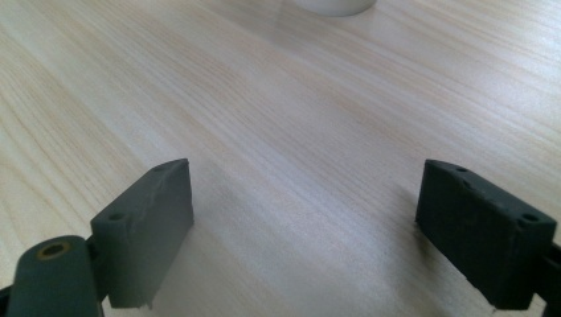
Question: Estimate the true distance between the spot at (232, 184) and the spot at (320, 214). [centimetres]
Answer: 3.5 cm

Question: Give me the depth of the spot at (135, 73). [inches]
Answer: 5.4 in

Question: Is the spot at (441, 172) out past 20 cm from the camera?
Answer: nope

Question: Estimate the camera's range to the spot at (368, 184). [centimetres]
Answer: 11.3 cm

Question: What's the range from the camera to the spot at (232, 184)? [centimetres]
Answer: 11.0 cm

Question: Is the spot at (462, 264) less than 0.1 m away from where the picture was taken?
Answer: yep

